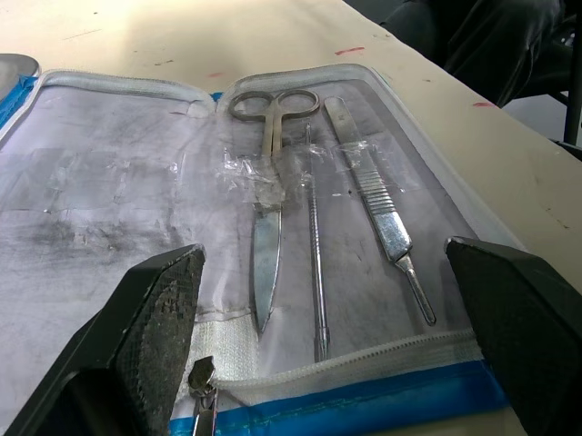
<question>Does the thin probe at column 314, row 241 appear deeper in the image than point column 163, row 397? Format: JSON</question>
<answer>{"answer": true}</answer>
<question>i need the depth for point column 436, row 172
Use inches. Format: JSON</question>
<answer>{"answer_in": 4.9}</answer>
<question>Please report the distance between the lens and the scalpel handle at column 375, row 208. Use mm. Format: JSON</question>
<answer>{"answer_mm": 115}</answer>
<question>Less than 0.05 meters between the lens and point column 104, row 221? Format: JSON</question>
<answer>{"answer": false}</answer>
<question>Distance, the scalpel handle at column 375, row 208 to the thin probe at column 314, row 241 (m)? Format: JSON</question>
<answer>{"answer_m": 0.023}</answer>
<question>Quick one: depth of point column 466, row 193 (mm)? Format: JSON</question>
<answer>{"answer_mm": 116}</answer>
